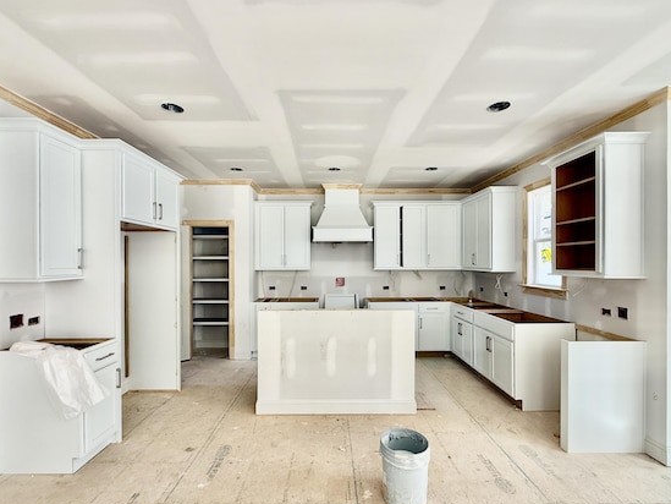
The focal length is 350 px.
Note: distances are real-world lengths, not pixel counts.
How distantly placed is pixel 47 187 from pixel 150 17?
4.81 feet

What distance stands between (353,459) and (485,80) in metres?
2.74

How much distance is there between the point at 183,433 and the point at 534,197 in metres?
4.47

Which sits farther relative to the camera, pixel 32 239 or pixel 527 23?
pixel 32 239

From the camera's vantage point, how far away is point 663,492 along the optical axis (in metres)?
2.18

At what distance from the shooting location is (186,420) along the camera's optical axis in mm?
3135

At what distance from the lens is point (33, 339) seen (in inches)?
103

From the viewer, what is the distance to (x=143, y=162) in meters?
3.09

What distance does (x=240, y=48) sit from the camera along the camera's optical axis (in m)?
1.95

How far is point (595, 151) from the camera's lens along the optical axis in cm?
279

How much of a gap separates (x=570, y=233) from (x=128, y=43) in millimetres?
3694

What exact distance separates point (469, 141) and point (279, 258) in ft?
10.4

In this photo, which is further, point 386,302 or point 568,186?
point 386,302

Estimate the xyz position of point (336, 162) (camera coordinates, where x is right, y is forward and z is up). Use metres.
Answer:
(0.01, 4.23, 1.06)

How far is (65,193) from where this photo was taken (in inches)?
100

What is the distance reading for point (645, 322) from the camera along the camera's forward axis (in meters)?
2.64

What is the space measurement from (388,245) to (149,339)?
3494 millimetres

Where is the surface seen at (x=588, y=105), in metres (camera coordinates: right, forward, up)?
(1.91, 2.74, 1.10)

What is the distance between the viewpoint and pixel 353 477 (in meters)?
2.29

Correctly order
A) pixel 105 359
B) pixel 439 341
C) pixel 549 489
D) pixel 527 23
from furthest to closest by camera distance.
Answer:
pixel 439 341 → pixel 105 359 → pixel 549 489 → pixel 527 23

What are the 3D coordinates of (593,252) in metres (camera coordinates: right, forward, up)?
(2.24, 3.11, -0.01)

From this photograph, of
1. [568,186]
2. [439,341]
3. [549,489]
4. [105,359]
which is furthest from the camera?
[439,341]

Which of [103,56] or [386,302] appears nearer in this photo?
[103,56]
